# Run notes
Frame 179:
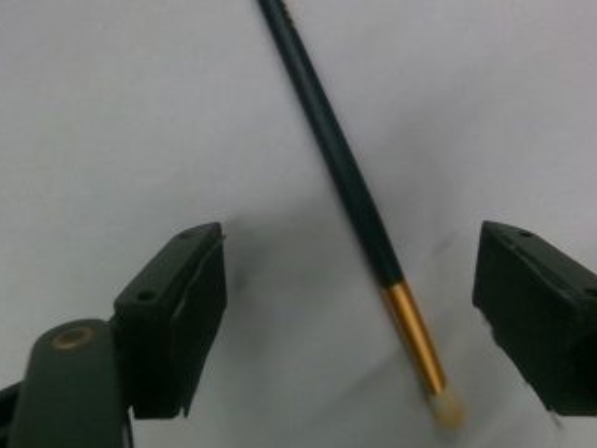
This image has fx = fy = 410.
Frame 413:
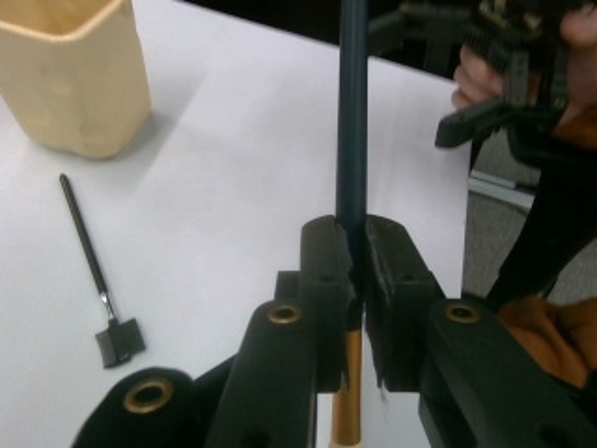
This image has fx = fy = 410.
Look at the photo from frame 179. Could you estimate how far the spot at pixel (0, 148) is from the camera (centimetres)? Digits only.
10.6
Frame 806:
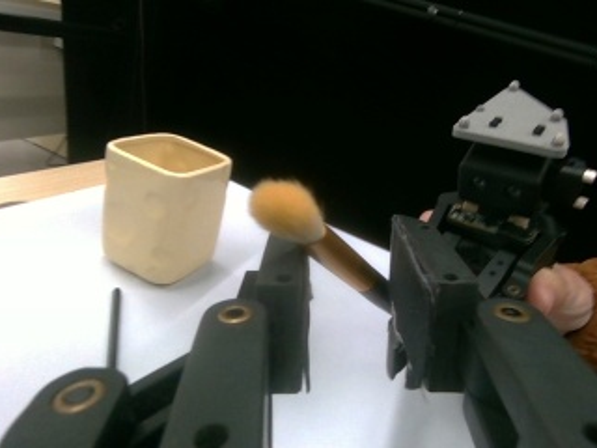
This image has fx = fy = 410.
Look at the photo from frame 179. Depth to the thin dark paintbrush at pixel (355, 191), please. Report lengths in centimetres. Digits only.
11.0
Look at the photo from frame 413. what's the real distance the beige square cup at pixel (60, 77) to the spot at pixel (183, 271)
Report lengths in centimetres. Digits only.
15.0
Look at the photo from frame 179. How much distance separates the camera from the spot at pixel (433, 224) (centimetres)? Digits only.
11.8
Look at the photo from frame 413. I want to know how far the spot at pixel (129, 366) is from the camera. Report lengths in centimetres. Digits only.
25.0
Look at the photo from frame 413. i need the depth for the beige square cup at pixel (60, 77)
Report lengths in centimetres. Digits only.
26.7
